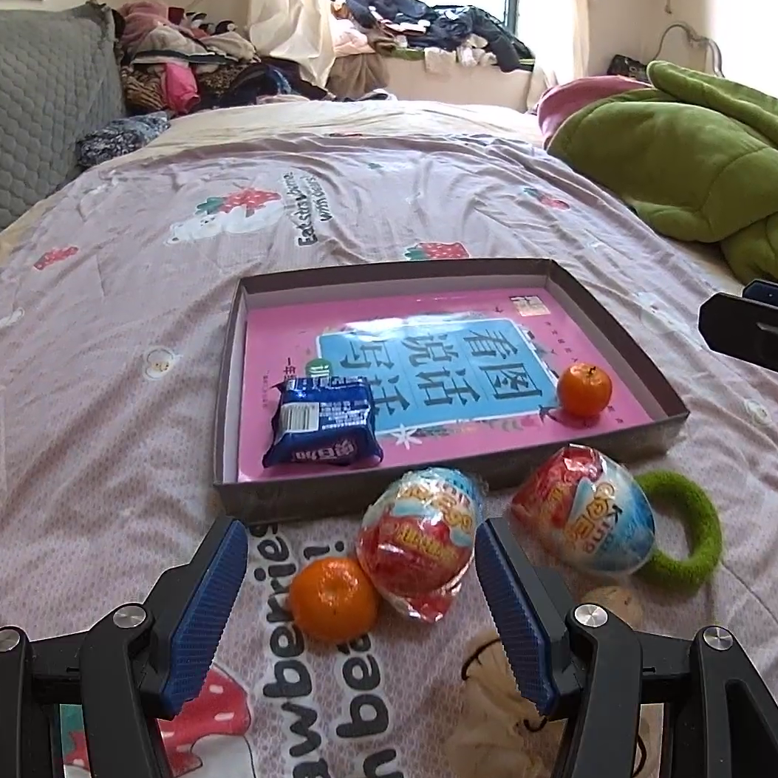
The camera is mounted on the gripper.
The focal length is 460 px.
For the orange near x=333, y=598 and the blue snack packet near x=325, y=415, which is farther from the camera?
The blue snack packet is farther.
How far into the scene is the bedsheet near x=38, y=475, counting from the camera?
Close to 24.9 centimetres.
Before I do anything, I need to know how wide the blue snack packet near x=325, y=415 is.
I'd say 6.0 centimetres.
